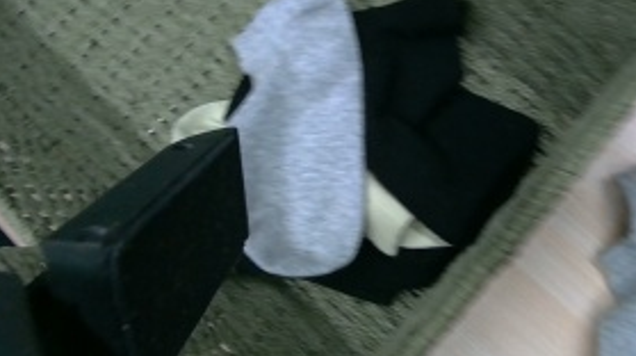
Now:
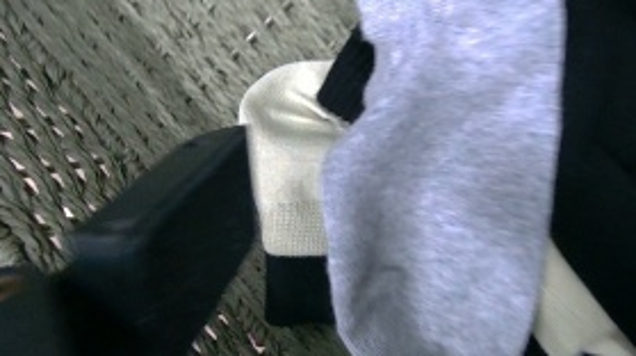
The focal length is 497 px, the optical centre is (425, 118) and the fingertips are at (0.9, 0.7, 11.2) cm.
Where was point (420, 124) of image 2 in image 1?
[276, 110]
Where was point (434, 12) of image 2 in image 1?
[279, 49]
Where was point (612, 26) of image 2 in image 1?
[388, 45]
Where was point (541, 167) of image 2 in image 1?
[355, 128]
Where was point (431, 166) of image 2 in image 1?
[288, 137]
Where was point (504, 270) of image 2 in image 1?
[342, 196]
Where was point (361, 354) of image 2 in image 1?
[251, 251]
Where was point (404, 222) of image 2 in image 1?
[276, 174]
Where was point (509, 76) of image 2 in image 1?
[328, 79]
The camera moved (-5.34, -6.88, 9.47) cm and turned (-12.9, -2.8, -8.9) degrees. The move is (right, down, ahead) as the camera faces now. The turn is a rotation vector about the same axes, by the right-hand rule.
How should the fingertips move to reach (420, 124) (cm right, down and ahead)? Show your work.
In image 1: (276, 110)
Lens distortion: small
Corrected for the turn = (276, 110) rotated by (12.9, 2.8, 8.9) degrees = (309, -25)
Shift in y = -25 − 124 = -149 px
Pixels from centre = -25 − 118 = -143 px
Depth = (focal length × move down − pixels from centre × move ahead) / shift = (497 × (-6.88) − (-143) × 9.47) / (-149) = (-3419.36 − (-1354.21)) / (-149) = -2065.15 / (-149) = 13.9 cm
Right of the camera = (x − centre x) × depth / focal length = (420 − 425) × 13.9 / 497 = -0.1 cm
Down from the camera = (y − centre y) × depth / focal length = (124 − 118) × 13.9 / 497 = 0.2 cm
Offset = (right, down, depth) − fingertips = (-0.1, 0.2, 13.9) − (0.9, 0.7, 11.2) = (-1.0, -0.5, 2.7) cm
Between the fingers? no
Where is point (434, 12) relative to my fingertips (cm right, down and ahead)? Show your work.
In image 1: (279, 49)
Lens distortion: small
Corrected for the turn = (279, 49) rotated by (12.9, 2.8, 8.9) degrees = (319, -90)
Shift in x = 319 − 434 = -115 px
Pixels from centre = 319 − 425 = -106 px
Depth = (focal length × move right − pixels from centre × move ahead) / shift = (497 × (-5.34) − (-106) × 9.47) / (-115) = (-2653.98 − (-1003.82)) / (-115) = -1650.16 / (-115) = 14.3 cm
Right of the camera = (x − centre x) × depth / focal length = (434 − 425) × 14.3 / 497 = 0.3 cm
Down from the camera = (y − centre y) × depth / focal length = (12 − 118) × 14.3 / 497 = -3.0 cm
Offset = (right, down, depth) − fingertips = (0.3, -3.0, 14.3) − (0.9, 0.7, 11.2) = (-0.6, -3.7, 3.1) cm
Between the fingers? no
